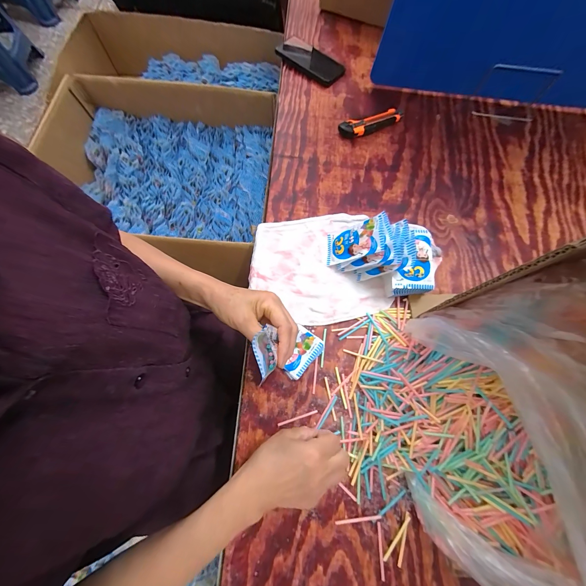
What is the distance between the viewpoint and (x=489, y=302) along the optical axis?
0.34 meters

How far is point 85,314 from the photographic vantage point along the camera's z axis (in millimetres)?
205

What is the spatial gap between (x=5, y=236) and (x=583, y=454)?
483mm

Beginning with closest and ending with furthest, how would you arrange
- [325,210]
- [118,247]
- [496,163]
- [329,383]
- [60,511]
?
[60,511], [118,247], [329,383], [325,210], [496,163]

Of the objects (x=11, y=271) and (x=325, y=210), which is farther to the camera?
(x=325, y=210)

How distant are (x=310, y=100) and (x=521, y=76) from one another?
1.516ft

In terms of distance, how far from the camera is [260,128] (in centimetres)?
68.8

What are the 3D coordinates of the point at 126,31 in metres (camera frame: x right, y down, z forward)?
(-0.575, -0.903, 0.876)

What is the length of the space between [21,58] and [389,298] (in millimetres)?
2174

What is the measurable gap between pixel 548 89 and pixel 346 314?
0.71m

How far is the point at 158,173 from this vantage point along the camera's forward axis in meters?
0.66

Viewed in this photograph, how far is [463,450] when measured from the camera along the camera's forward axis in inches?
13.36

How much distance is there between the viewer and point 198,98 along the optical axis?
2.119 ft

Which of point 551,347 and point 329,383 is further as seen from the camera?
point 329,383

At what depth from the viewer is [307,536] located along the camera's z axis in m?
0.34

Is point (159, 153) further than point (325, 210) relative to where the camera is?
Yes

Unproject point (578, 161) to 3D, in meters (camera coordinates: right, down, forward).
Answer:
(0.625, -0.288, 0.555)

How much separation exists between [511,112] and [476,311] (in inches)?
22.82

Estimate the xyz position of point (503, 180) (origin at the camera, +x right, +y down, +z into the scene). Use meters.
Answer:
(0.451, -0.240, 0.542)

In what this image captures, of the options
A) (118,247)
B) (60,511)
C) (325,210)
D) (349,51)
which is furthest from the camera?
(349,51)

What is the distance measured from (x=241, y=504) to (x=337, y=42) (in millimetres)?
940

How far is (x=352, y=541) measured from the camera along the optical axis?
1.103 ft

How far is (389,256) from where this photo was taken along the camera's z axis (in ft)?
1.27
